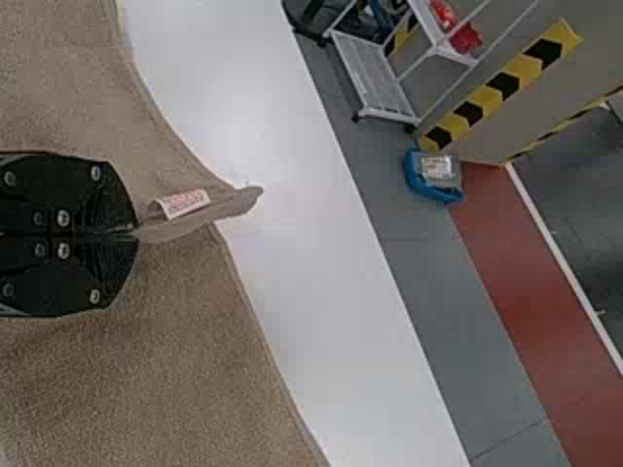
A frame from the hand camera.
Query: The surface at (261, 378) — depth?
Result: about 0.286 m
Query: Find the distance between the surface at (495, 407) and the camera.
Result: about 1.658 m
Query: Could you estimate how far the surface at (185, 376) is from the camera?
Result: about 0.260 m
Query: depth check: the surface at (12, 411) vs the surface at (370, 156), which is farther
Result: the surface at (370, 156)
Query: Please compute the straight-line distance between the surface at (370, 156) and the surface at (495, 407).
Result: about 1.159 m
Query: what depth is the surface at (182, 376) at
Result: about 0.258 m
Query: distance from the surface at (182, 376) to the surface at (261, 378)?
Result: about 0.055 m
